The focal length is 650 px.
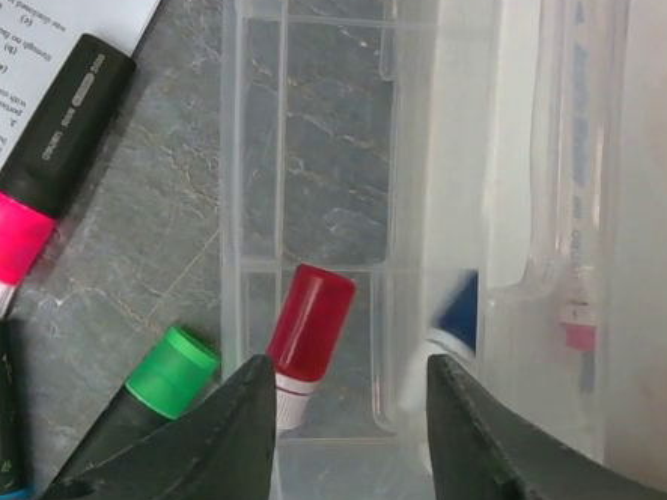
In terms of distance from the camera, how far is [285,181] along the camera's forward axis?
0.295 meters

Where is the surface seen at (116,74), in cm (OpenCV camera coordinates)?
(-8.8, -7.1, 27.2)

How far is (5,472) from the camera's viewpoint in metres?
0.270

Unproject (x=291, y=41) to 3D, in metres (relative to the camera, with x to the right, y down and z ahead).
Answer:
(-0.018, -0.091, 0.294)

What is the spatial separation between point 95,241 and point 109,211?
0.047 ft

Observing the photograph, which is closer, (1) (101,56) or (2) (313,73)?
(1) (101,56)

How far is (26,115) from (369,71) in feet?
0.483

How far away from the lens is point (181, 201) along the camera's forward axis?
0.954 ft

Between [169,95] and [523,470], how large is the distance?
25.0 centimetres

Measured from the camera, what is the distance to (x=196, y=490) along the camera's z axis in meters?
0.075

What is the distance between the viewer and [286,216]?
29.6 centimetres

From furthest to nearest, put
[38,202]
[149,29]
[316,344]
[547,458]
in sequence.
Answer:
[149,29], [38,202], [316,344], [547,458]

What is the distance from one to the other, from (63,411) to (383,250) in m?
0.159

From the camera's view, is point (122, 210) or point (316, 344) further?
point (122, 210)

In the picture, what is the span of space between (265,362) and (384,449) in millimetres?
185

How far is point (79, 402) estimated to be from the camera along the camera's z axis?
28.8 cm

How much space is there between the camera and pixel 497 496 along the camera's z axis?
72 millimetres

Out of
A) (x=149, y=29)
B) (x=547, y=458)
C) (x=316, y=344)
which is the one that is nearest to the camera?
(x=547, y=458)

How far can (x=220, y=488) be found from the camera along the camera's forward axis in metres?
0.086

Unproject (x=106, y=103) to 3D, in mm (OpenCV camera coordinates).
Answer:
(-92, -59, 273)

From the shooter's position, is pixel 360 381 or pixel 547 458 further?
pixel 360 381

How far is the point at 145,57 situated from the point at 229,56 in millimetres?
36

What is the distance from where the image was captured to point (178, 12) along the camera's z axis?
0.289m
